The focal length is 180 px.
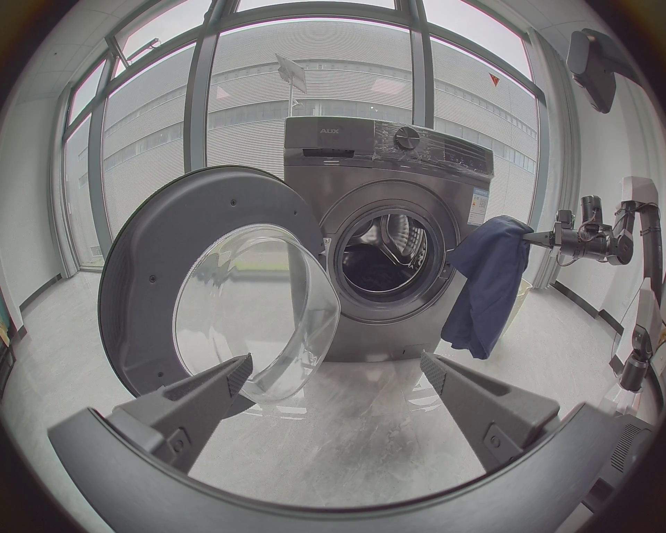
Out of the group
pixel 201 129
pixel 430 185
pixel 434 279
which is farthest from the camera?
pixel 201 129

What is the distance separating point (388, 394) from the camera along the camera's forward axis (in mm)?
565

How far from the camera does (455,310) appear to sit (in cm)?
44.4

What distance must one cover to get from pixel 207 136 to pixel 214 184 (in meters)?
1.339

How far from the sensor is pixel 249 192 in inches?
8.59

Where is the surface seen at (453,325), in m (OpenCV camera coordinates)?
(0.344, 0.173, 0.441)

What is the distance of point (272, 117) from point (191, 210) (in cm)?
119.5

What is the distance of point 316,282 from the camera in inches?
13.82

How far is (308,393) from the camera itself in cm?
56.6

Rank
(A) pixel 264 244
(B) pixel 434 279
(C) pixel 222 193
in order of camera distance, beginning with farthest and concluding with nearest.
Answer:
(B) pixel 434 279
(A) pixel 264 244
(C) pixel 222 193

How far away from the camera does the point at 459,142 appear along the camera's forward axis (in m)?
0.356

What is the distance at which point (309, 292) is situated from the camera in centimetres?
36.3

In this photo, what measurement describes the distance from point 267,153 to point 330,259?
38.46 inches

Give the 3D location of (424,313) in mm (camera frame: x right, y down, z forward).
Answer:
(321, 172, 583)

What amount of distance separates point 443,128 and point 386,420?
161.4cm

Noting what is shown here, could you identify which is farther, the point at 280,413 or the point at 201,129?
the point at 201,129

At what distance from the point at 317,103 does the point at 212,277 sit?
4.060ft

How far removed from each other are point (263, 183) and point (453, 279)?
0.600 metres

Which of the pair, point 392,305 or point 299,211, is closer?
point 299,211

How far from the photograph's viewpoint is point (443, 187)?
0.407m

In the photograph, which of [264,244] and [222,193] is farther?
[264,244]

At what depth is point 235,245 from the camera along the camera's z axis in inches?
8.74

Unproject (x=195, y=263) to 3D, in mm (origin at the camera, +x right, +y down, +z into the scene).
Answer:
(-158, -2, 175)
